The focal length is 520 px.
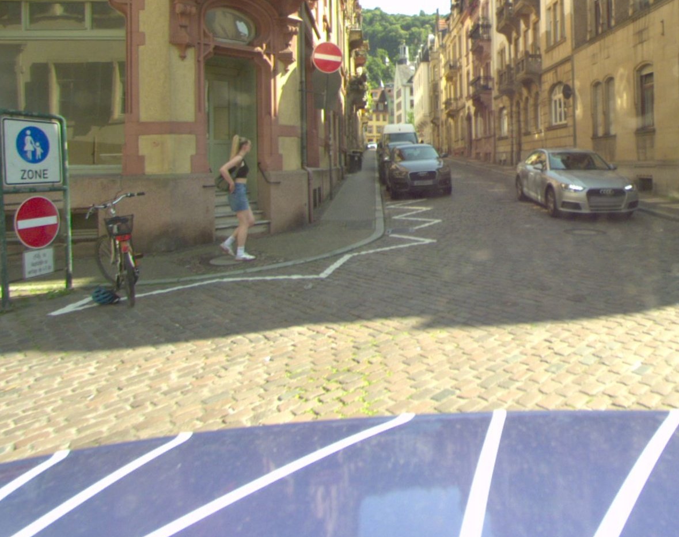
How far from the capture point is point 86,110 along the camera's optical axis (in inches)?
516

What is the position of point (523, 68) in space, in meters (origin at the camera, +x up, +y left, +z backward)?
(9.01, -8.36, -22.16)

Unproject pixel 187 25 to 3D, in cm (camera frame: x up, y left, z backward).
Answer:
(381, 232, -874)

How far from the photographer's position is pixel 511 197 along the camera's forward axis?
14351mm

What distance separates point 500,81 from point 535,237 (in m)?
20.5

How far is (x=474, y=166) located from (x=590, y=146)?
1472cm

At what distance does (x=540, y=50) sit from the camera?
21.9 meters

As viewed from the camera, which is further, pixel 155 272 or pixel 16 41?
pixel 16 41

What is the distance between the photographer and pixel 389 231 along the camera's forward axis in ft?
36.6

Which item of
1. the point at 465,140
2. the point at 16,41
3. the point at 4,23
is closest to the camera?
the point at 16,41

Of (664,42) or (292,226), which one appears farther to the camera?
(664,42)

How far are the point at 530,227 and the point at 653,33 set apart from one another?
703 centimetres

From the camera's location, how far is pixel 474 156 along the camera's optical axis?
38.6 meters

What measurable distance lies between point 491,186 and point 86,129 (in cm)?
1177

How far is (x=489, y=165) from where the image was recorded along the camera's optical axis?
95.7ft

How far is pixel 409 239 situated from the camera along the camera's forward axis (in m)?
10.1

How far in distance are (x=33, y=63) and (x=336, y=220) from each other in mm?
6238

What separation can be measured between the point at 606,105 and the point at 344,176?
11.1 metres

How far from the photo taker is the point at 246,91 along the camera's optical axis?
10.2m

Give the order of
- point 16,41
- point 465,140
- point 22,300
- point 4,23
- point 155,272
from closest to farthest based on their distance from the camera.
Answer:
1. point 22,300
2. point 155,272
3. point 16,41
4. point 4,23
5. point 465,140

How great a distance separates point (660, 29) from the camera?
11.1 metres

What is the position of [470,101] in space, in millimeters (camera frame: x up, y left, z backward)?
(12979, -10229, -39763)
